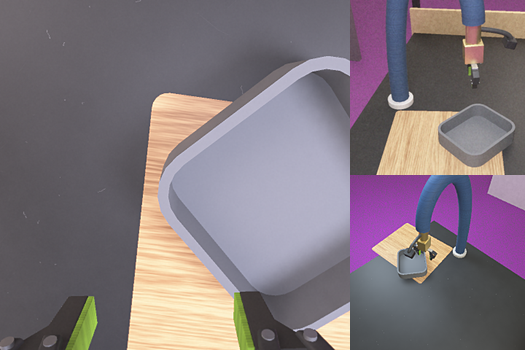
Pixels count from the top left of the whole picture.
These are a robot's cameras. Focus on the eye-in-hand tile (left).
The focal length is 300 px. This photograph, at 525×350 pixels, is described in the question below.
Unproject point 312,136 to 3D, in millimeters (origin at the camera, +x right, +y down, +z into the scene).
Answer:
(117, -32, 253)

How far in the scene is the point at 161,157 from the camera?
0.27 m

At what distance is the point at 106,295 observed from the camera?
31.0 centimetres

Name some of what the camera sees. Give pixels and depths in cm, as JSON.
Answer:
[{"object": "tray", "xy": [299, 193], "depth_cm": 26.8}]

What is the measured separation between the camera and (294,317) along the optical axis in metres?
0.27

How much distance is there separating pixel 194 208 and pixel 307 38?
167 millimetres

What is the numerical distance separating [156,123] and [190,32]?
76mm

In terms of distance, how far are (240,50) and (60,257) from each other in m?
0.25

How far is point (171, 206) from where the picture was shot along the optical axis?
0.765 feet

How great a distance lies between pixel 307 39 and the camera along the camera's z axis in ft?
0.77

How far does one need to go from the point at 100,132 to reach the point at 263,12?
0.16 m

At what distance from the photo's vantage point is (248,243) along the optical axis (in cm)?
28.4

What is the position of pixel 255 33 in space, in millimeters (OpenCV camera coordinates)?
(62, -110, 235)

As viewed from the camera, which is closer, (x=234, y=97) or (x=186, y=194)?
(x=234, y=97)

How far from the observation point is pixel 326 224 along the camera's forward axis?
0.28 m

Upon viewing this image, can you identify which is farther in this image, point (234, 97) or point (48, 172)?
point (48, 172)

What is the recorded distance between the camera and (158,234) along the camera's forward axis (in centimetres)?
28.8
